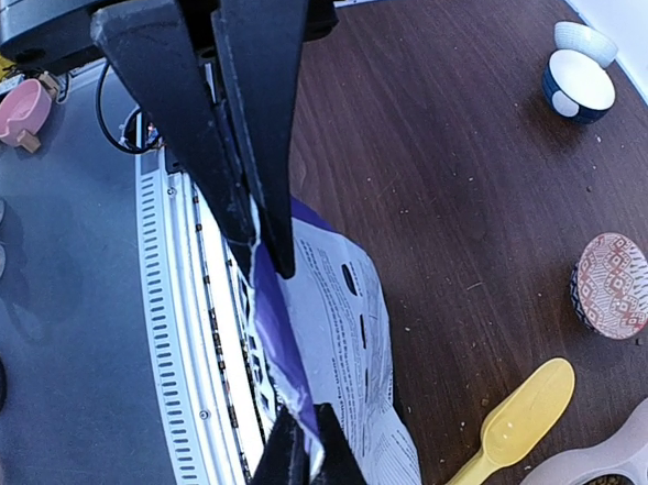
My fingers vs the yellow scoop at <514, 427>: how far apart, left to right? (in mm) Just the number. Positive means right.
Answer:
201
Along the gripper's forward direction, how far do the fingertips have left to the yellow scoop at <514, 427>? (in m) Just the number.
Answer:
0.114
